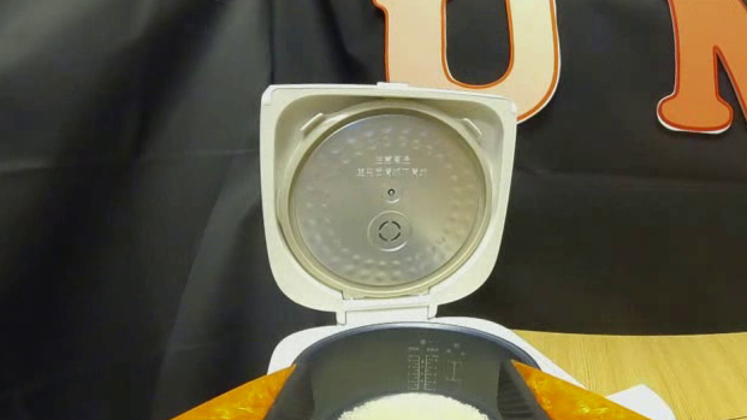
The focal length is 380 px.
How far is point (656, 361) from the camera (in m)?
0.45
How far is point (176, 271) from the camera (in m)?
0.59
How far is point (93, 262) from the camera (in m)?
0.46
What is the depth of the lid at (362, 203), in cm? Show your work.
Real size ≈ 22.8 cm
Opposite edges: (262, 203), (507, 203)
Apparent size = 507 - 262 = 245 px
Distance from the camera = focal length * real size / apparent size = 380 * 22.8 / 245 = 35.4 cm
